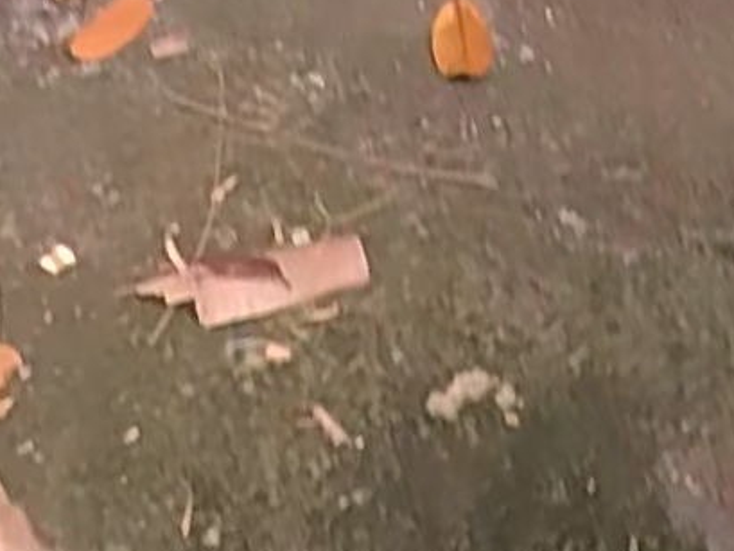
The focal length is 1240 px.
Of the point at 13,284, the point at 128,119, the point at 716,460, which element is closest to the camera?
the point at 716,460

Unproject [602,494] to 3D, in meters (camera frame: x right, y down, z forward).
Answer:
(0.199, 0.185, 1.067)

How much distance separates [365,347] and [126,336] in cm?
22.8

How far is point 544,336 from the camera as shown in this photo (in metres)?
1.177

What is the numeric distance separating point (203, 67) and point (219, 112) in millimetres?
72

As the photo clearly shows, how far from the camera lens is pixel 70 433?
1117 millimetres

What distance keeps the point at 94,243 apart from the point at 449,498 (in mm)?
458

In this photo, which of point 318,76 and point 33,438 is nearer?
point 33,438

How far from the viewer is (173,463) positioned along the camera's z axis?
1.100 metres

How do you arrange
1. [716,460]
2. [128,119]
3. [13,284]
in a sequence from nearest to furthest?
[716,460], [13,284], [128,119]

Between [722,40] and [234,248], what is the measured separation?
2.072 ft

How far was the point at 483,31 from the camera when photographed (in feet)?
4.739

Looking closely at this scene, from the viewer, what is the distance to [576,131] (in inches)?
53.12

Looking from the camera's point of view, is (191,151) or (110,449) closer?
(110,449)

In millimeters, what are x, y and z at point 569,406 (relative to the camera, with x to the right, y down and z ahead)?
(181, 117, 1122)

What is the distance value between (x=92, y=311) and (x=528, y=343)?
41.8 centimetres

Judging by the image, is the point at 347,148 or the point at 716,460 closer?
the point at 716,460

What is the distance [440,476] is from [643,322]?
25.8 cm

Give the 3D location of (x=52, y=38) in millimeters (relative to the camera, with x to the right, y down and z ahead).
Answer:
(-366, -276, 1436)

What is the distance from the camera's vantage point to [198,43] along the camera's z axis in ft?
4.685

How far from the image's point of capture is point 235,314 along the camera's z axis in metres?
1.189

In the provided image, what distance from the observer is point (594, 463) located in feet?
3.560

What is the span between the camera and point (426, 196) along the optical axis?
1288mm
